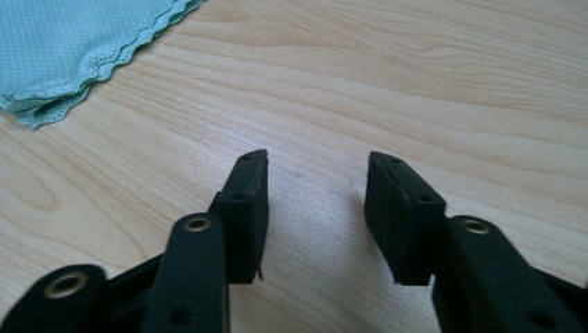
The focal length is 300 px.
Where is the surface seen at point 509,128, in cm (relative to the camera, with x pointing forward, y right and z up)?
(13.1, 9.4, 1.7)

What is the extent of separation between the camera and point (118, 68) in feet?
0.479

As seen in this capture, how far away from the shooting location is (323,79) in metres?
0.144

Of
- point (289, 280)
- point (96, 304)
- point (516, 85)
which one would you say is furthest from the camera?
point (516, 85)

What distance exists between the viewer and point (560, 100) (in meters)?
0.139

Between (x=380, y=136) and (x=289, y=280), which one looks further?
(x=380, y=136)

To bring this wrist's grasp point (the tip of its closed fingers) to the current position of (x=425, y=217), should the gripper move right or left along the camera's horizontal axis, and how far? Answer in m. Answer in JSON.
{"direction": "right", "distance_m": 0.021}

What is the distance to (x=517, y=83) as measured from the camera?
0.144m

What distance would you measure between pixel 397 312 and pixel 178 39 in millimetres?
159

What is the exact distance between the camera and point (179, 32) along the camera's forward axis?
0.526 feet

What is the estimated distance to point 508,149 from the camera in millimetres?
125

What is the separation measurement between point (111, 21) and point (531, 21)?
0.233m

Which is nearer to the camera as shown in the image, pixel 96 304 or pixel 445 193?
pixel 96 304

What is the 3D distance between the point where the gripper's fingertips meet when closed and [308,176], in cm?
0.6

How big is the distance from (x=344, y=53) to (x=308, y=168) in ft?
0.233

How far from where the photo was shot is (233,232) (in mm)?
73

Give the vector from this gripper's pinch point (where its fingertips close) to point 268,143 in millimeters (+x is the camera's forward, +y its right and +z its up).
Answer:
(12, -19, 16)

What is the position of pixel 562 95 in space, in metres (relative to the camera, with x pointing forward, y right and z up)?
(0.141, 0.126, 0.034)

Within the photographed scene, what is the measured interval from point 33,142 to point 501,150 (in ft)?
0.636

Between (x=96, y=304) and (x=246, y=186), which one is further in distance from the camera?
(x=246, y=186)

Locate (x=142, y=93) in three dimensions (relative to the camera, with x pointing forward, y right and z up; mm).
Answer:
(138, -70, 33)

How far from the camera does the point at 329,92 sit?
0.140m

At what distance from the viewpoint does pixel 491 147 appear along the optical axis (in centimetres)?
12.5

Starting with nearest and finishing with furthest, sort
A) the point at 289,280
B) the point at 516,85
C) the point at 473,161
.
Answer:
the point at 289,280 → the point at 473,161 → the point at 516,85

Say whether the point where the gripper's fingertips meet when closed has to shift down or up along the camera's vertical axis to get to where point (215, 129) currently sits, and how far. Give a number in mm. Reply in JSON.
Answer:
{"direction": "up", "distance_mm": 22}

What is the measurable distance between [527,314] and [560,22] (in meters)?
0.198

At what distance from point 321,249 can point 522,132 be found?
0.337 ft
